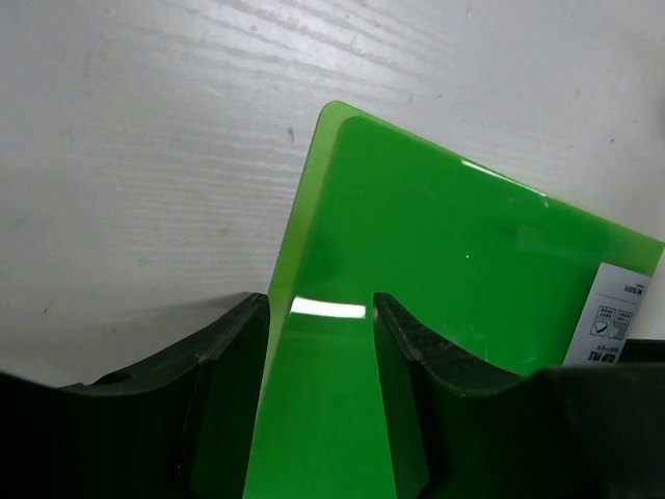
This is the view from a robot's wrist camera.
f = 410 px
Q: Depth to the spot at pixel (x=370, y=100), please.
1) 25.8 centimeters
2) 14.8 centimeters
3) 4.9 centimeters
4) 8.5 centimeters
A: 2
Q: does the spot at pixel (x=355, y=164) sit further than 8 centimeters away from the lens
1) Yes
2) No
A: 1
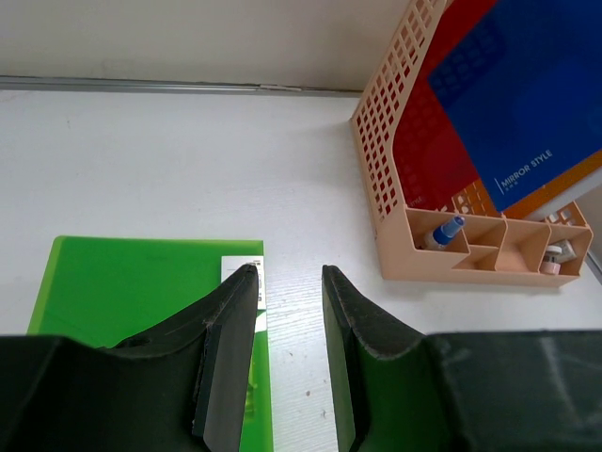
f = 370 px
Q: Depth to the spot at pixel (x=292, y=200), please.
1) 54.8 centimeters
2) 107.8 centimeters
A: 1
Q: does the spot at pixel (x=301, y=362) sit further than 90 centimeters away from the lens
1) No
2) Yes
A: 1
